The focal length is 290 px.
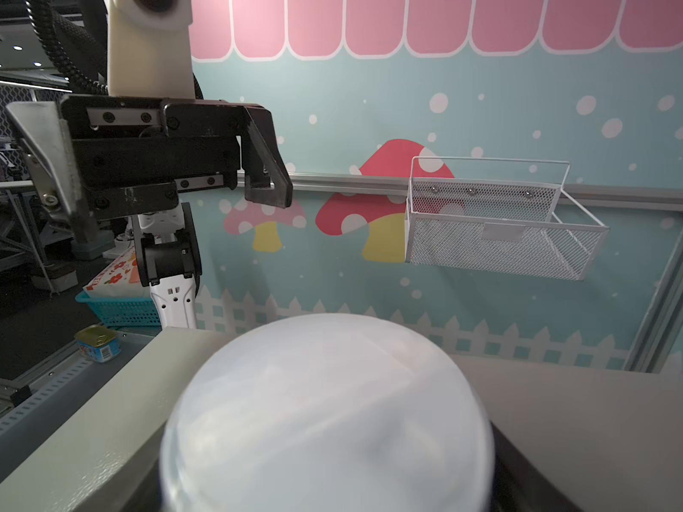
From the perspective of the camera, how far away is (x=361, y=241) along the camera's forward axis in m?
0.615

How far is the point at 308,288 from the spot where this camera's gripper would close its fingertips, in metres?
0.583

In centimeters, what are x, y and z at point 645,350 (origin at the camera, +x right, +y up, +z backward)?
(58.9, -17.0, -59.2)

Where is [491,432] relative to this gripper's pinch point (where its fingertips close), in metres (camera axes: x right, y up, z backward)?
(0.040, 0.008, 0.026)

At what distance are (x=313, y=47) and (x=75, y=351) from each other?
88.1 cm

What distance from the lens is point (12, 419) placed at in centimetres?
53.8

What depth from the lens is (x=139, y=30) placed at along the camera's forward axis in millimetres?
151

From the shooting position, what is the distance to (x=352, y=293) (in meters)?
0.661

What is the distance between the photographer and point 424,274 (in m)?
0.622

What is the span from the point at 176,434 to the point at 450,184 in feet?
1.777

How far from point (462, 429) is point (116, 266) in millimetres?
1007

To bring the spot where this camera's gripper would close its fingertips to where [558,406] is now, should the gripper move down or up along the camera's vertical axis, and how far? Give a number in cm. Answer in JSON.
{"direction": "down", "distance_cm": 4.1}

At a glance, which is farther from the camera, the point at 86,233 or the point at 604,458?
the point at 604,458

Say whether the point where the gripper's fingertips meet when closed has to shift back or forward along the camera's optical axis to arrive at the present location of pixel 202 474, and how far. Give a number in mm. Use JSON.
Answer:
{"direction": "back", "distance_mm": 41}

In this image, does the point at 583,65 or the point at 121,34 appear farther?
the point at 583,65

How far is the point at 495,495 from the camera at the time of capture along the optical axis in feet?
0.237

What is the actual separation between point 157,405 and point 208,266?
57.3 centimetres

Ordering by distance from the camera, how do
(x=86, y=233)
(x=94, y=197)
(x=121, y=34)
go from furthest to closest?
(x=94, y=197)
(x=121, y=34)
(x=86, y=233)

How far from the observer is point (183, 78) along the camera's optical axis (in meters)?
0.184

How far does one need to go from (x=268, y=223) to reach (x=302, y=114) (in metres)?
0.226

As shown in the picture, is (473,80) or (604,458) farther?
(473,80)

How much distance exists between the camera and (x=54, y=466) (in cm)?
14.1

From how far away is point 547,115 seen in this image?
1.619ft

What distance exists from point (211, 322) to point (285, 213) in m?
0.363

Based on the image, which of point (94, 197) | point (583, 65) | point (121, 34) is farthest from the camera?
point (583, 65)

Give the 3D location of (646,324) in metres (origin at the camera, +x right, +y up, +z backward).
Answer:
(0.585, -0.122, -0.585)

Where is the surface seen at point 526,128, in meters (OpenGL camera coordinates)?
(0.320, 0.208, -0.503)
